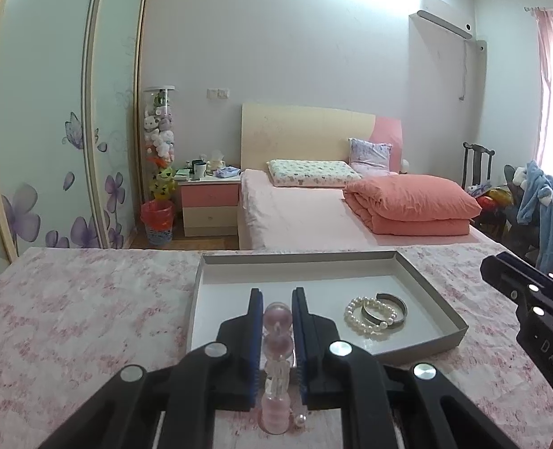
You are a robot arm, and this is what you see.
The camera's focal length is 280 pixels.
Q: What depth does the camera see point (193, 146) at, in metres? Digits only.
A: 2.16
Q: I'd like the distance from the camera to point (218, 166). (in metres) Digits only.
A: 2.12
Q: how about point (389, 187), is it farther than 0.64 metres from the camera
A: yes
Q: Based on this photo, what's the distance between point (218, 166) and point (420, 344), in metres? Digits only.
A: 2.06
